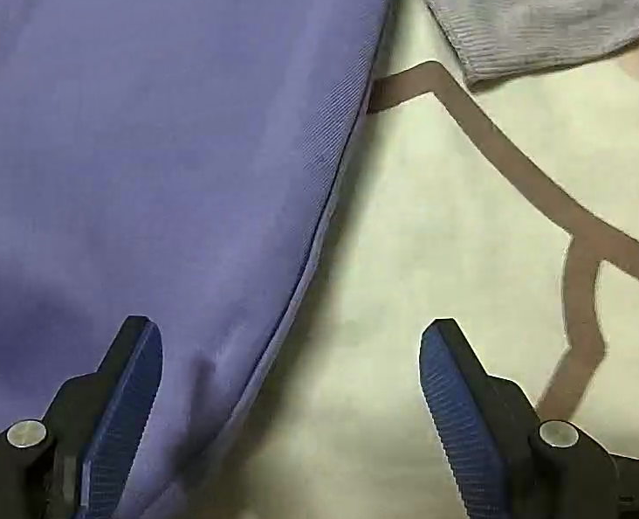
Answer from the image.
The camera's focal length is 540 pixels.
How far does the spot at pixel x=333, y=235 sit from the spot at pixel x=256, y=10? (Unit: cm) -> About 7.6 cm
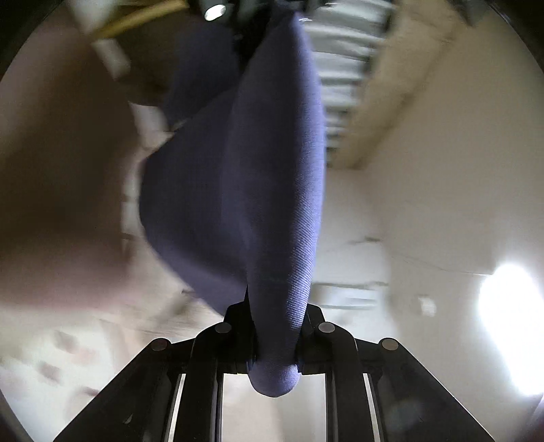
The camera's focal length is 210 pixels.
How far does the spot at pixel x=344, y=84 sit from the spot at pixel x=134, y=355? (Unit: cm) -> About 98.5 cm
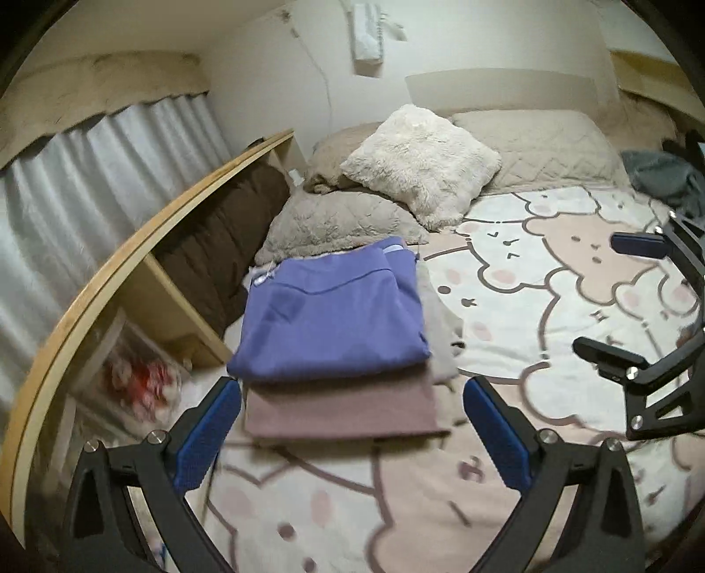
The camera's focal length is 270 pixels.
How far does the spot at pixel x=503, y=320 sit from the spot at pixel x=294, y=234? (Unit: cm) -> About 50.8 cm
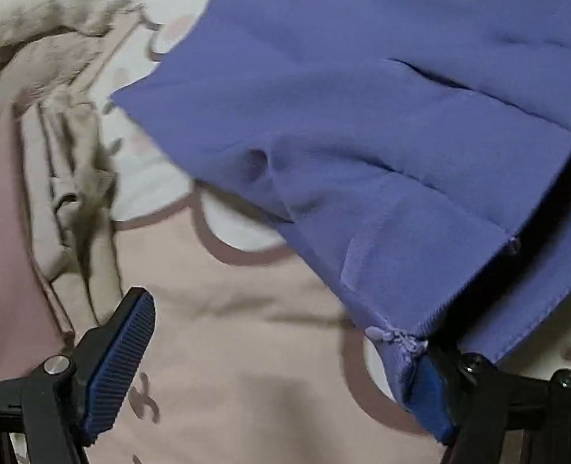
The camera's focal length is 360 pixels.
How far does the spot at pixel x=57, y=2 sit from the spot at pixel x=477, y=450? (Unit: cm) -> About 67.2 cm
